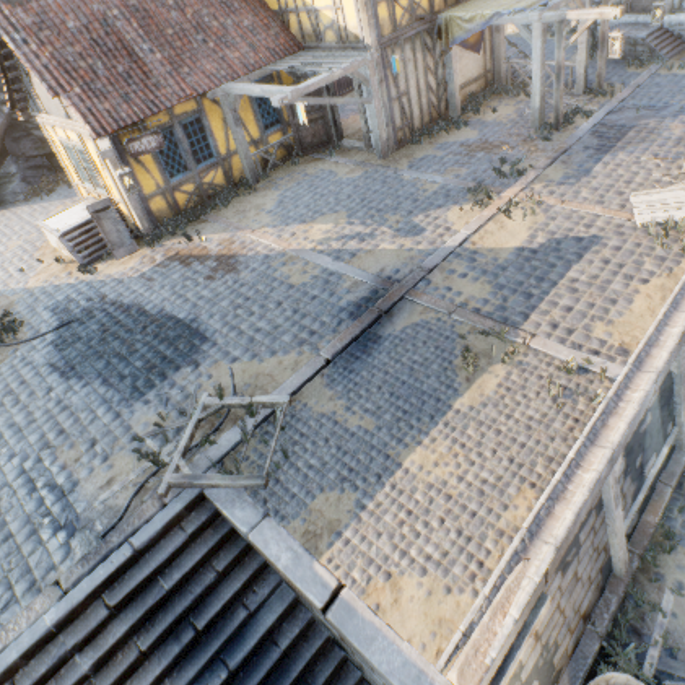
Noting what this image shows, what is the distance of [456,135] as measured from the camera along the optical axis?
48.1 ft

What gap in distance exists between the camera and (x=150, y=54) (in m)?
12.2

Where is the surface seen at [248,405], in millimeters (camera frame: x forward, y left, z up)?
(8077, 1419, -905)

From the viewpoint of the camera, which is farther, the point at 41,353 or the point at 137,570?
the point at 41,353

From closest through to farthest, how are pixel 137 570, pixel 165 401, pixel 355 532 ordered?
pixel 355 532
pixel 137 570
pixel 165 401

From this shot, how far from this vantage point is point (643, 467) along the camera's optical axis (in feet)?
27.8

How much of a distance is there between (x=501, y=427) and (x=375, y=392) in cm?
195

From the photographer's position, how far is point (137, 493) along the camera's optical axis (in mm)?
7716

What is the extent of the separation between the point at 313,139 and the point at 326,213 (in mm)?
4213

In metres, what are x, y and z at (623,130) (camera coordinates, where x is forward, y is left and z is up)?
(12.79, -7.30, 5.51)

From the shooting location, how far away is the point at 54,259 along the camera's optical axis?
44.4ft

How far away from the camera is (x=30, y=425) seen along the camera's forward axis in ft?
30.3

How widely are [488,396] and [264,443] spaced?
3.35 meters

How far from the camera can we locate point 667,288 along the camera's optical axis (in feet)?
27.6

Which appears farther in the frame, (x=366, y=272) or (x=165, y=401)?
(x=366, y=272)

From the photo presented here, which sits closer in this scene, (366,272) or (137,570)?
(137,570)

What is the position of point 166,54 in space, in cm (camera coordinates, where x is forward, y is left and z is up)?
(1260, 449, 740)

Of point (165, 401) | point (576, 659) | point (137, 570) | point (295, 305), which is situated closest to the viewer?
point (137, 570)

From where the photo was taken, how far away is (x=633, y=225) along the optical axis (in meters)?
9.84

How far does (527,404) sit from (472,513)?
183 cm

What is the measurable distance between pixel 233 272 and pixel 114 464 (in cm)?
489

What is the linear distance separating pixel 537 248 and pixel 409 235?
107 inches

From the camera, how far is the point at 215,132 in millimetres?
13755
